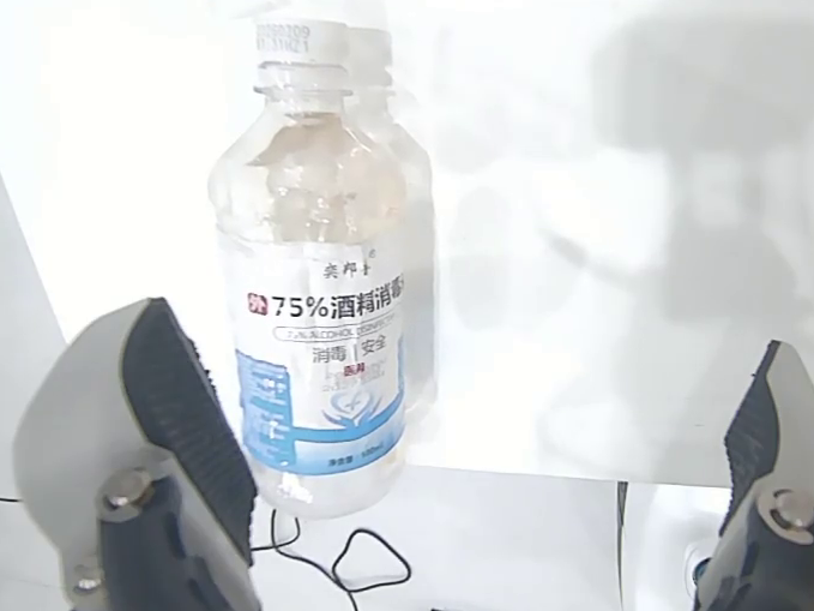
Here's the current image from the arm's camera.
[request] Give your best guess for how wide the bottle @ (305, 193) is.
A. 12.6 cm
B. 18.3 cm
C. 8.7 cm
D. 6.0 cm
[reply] D
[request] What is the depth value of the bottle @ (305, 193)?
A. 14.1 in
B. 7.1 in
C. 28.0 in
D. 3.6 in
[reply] B
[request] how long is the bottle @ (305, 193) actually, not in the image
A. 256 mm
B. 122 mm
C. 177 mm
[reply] C
